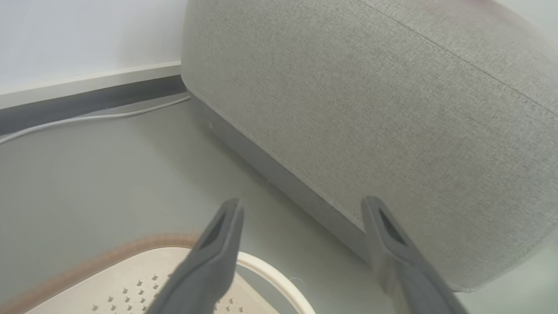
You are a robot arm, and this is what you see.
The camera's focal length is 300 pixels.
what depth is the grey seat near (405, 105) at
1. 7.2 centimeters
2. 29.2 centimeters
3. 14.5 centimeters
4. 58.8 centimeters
2
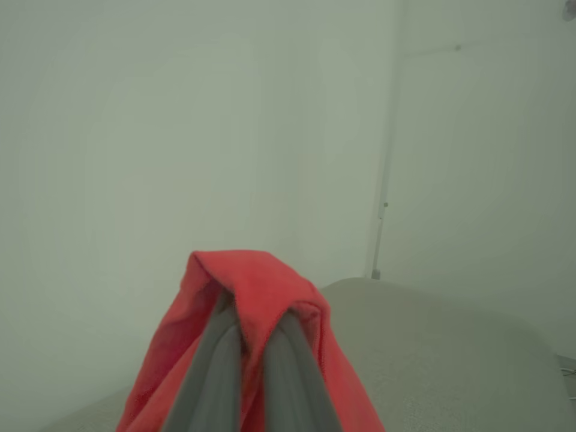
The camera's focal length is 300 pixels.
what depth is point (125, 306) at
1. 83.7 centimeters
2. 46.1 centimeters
2
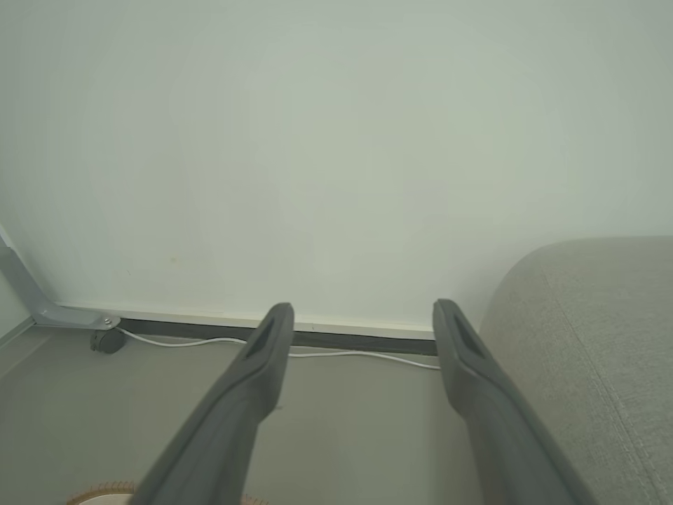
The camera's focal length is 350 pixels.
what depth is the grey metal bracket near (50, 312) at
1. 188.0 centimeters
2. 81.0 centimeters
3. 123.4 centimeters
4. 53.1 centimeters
2
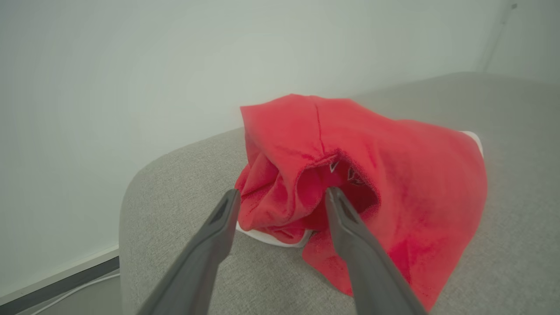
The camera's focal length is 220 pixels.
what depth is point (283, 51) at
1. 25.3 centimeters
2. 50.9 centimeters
2
